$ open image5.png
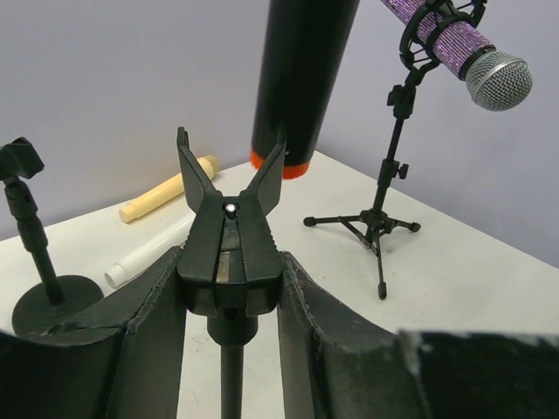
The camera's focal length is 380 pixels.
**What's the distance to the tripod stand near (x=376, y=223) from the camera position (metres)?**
around 0.589 metres

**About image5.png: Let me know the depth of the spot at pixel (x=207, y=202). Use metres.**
around 0.146 metres

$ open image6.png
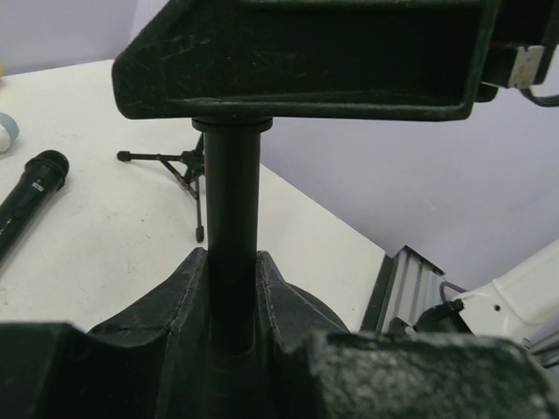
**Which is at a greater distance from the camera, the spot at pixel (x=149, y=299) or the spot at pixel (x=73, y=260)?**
the spot at pixel (x=73, y=260)

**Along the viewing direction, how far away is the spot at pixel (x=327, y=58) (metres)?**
around 0.088 metres

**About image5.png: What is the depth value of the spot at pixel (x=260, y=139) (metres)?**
around 0.185 metres

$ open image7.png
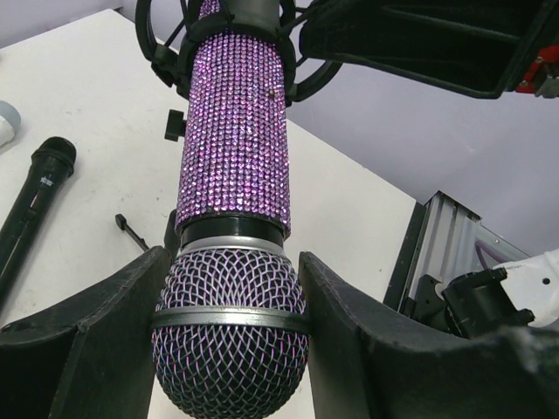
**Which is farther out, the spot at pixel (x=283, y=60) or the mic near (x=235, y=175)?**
the spot at pixel (x=283, y=60)

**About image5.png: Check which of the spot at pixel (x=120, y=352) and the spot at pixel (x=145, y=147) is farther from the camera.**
the spot at pixel (x=145, y=147)

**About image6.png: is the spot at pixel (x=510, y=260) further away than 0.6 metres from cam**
yes

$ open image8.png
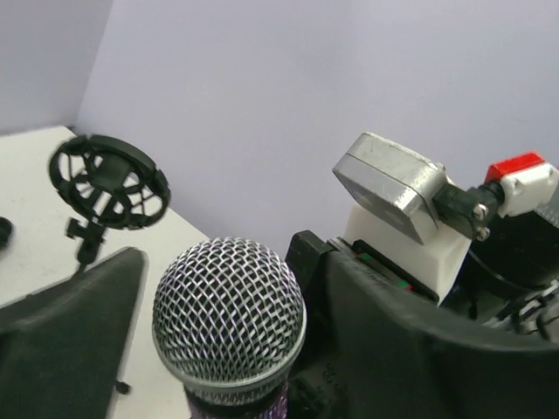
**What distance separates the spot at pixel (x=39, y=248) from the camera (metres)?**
around 0.594 metres

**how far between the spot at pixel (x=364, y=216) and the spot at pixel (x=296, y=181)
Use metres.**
around 0.637 metres

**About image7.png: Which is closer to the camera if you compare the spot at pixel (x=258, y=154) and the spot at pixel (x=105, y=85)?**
the spot at pixel (x=258, y=154)

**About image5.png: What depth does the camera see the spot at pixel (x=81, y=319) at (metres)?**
around 0.076 metres

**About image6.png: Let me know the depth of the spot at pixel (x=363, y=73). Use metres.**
around 0.090 metres

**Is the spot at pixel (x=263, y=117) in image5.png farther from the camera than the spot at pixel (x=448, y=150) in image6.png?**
no

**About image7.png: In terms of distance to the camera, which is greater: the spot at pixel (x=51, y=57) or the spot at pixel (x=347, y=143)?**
the spot at pixel (x=347, y=143)

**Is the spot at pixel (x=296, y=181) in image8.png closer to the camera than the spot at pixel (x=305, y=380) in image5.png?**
no

